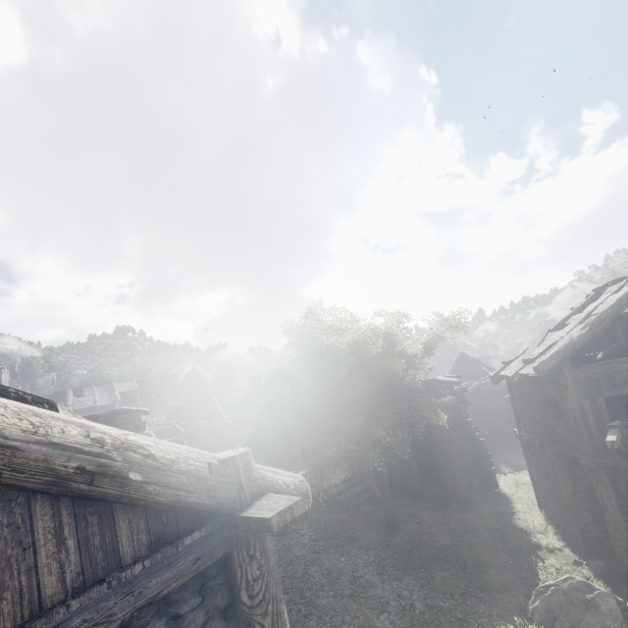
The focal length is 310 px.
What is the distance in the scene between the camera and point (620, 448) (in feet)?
26.3

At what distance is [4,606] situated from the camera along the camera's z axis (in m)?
1.92

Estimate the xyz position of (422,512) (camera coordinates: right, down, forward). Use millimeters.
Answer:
(5784, 10600, 16750)

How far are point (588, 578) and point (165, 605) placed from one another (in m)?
14.0

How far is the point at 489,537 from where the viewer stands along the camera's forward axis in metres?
12.8

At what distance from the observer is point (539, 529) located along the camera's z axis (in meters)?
13.5

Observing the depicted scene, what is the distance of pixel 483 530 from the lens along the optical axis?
1384 centimetres

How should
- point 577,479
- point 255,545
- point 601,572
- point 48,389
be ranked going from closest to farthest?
1. point 255,545
2. point 601,572
3. point 577,479
4. point 48,389

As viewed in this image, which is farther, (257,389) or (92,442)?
(257,389)

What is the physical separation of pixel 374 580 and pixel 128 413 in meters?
12.3

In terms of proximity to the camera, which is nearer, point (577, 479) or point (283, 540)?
point (577, 479)

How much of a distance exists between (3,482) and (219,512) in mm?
1711

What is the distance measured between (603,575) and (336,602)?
8597 millimetres

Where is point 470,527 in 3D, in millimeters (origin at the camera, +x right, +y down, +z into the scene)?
(7149, 9749, 14344)

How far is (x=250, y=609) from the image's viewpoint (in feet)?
9.49

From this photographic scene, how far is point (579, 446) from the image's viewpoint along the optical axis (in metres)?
10.8

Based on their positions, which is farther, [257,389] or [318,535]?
[257,389]

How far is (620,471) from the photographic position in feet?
38.3

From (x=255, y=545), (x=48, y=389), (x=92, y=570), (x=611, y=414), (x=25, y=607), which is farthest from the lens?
(x=48, y=389)

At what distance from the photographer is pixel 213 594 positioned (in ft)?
9.27

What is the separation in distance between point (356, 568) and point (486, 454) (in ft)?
38.0

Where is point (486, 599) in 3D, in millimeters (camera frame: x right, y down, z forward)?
(5394, 8929, 9836)

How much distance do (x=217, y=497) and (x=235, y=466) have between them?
321 mm
